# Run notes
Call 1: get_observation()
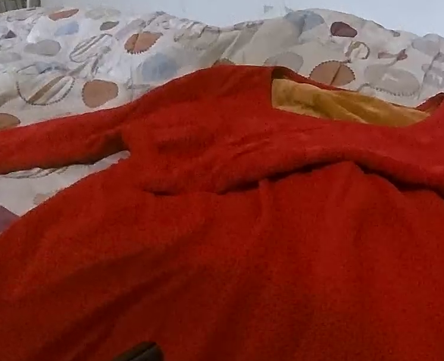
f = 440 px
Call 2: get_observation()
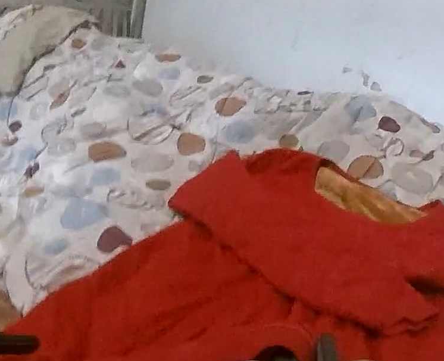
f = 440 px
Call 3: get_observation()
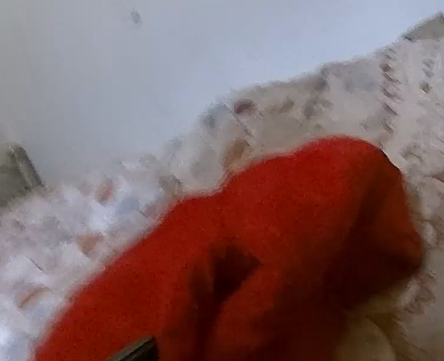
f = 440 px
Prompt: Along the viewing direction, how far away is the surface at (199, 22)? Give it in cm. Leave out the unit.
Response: 163.1

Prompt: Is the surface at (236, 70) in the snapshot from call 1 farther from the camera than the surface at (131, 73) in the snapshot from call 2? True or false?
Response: False

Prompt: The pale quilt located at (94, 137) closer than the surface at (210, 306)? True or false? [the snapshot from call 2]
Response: False

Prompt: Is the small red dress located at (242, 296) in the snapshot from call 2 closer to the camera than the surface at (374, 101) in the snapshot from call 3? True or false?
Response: True

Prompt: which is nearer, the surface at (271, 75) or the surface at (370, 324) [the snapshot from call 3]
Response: surface at (370, 324)

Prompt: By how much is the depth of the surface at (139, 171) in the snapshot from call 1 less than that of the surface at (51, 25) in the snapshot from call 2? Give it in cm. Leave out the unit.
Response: 82.9

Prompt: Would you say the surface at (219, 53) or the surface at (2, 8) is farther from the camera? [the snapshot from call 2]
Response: surface at (219, 53)

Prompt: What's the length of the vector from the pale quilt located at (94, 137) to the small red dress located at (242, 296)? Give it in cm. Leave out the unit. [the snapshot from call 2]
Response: 48.2

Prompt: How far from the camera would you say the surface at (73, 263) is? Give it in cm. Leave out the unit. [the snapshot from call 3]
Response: 73.7

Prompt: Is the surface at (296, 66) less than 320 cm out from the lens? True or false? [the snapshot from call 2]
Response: True

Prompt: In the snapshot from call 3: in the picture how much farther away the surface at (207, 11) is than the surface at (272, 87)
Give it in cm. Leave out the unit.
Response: 74.5

